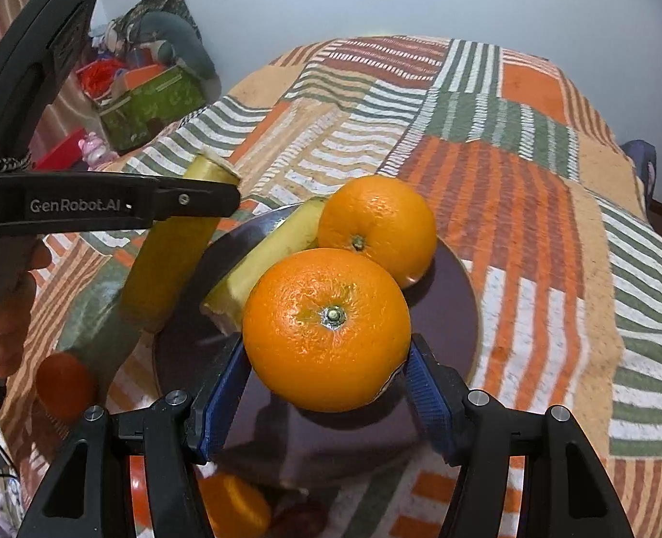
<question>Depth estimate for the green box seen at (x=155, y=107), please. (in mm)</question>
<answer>About 1093 mm from the camera.</answer>
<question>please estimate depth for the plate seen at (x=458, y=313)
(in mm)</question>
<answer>Estimated at 150 mm.</answer>
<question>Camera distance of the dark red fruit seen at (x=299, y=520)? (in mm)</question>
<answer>I'd say 95 mm.</answer>
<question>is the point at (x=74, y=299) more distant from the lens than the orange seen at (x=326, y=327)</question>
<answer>Yep</answer>
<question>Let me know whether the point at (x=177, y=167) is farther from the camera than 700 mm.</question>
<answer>Nope</answer>
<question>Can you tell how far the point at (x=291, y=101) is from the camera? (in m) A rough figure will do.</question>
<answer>0.36 m, roughly.</answer>
